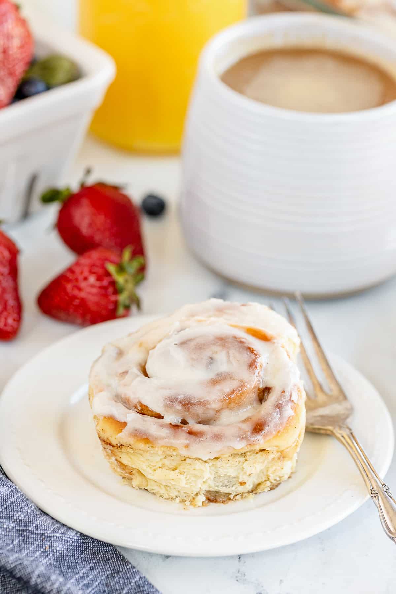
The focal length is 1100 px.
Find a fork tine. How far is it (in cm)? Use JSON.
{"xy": [318, 348], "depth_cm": 45.1}
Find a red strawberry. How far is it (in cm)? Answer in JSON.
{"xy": [93, 287], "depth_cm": 47.4}
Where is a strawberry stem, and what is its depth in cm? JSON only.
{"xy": [127, 279], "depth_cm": 48.0}
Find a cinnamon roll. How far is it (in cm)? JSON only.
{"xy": [201, 403], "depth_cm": 38.8}
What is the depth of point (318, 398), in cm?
43.1
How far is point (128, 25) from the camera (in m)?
0.554
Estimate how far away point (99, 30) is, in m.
0.566
